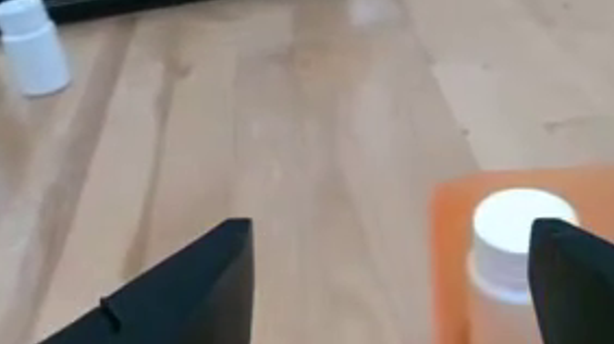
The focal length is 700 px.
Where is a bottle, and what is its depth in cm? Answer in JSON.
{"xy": [35, 53], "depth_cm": 53.0}
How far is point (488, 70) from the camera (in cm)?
48.4
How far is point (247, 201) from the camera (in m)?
0.396
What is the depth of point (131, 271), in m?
0.359
